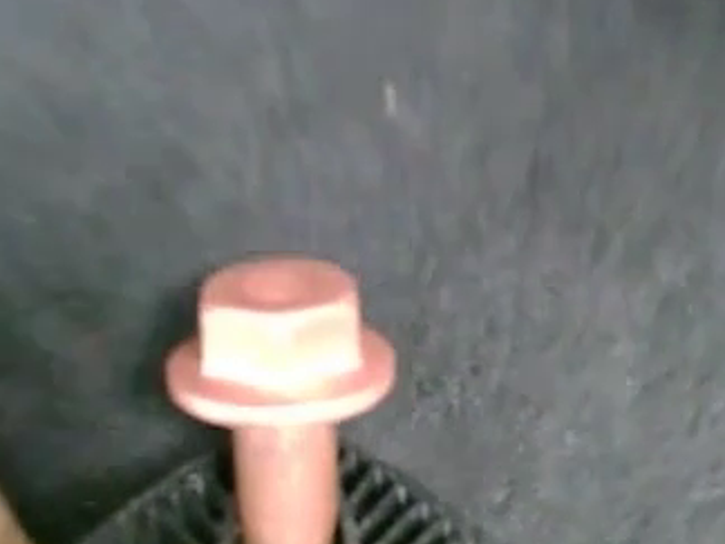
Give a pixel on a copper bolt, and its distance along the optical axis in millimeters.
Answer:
(276, 372), 102 millimeters

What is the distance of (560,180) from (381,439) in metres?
0.042

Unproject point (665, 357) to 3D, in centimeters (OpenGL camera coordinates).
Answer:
(4.1, -1.2, -13.6)

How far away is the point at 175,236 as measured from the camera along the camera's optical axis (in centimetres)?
11.8

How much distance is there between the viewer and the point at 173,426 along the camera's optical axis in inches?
5.10

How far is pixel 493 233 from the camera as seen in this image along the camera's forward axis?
12.4 cm

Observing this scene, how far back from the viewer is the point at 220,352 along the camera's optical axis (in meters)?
0.103

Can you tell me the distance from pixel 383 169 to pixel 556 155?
0.021 metres

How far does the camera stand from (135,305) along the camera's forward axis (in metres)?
0.121

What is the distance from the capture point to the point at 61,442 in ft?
0.420

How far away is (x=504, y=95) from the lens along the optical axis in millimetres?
116

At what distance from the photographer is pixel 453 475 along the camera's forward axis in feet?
0.457

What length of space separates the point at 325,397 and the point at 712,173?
0.190ft

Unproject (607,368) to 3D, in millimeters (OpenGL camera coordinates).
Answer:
(33, -13, -135)
